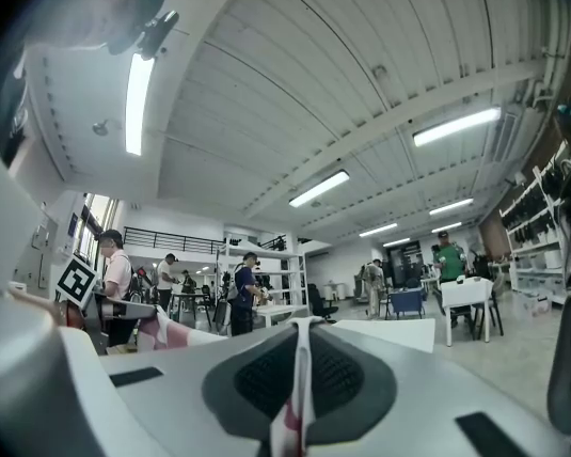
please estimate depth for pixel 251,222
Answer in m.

Close to 4.137m.

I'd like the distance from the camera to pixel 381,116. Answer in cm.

Depth: 155.8cm.

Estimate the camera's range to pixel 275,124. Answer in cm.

I'd say 183.0cm.

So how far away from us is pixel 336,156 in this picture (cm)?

Estimated at 205.9cm.

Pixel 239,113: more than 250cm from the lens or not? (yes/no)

No

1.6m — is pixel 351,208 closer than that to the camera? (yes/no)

No

